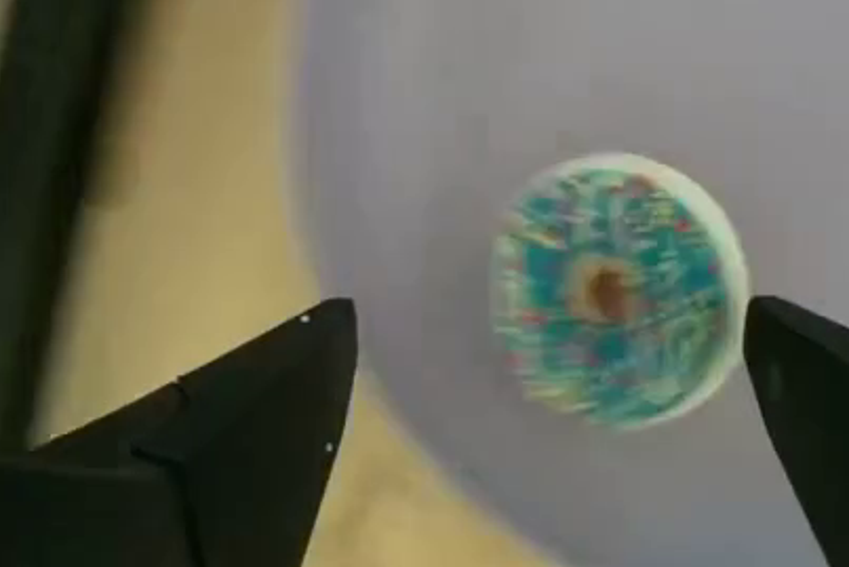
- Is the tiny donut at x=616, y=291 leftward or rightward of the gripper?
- Right
